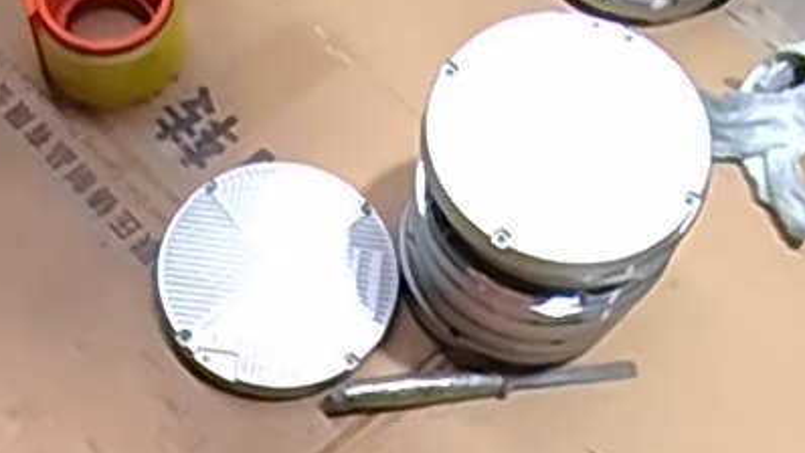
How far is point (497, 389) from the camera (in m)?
0.675
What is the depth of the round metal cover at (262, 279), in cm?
68.7
